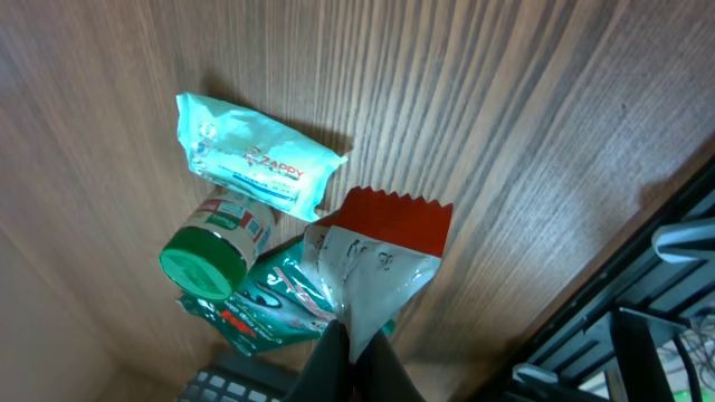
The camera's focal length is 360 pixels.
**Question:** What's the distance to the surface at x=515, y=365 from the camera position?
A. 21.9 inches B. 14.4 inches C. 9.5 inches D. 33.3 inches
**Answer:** B. 14.4 inches

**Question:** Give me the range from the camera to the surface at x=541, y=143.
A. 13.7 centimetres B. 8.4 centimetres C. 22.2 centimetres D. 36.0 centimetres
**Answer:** C. 22.2 centimetres

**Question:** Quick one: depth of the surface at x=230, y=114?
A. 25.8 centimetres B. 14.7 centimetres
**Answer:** A. 25.8 centimetres

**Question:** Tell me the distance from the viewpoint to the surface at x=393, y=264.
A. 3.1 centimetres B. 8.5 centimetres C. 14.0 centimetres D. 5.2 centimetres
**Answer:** B. 8.5 centimetres

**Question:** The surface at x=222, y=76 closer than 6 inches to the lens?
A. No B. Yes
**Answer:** A. No

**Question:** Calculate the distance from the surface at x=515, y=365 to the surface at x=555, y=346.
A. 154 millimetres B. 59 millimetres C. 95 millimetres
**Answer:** B. 59 millimetres

